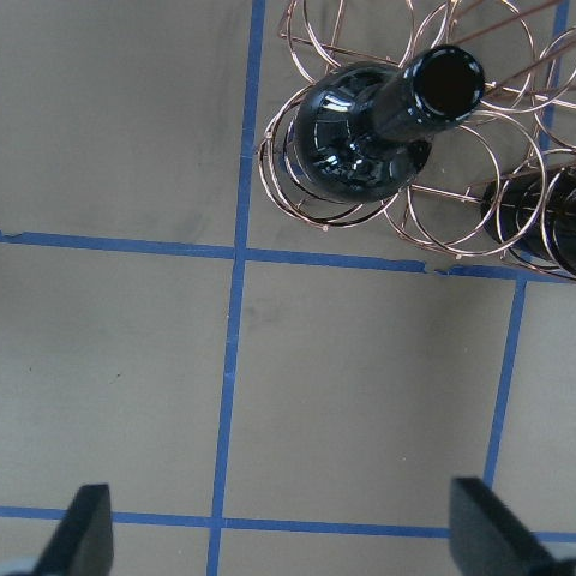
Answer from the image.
Question: Which direction along each gripper axis, and how far, to get the fingertips on the bottle at (367, 123), in cm? Use a full sentence.
Answer: For the tool tip to get to the bottle at (367, 123), move it 4.7 centimeters right, 12.4 centimeters up and 9.8 centimeters forward.

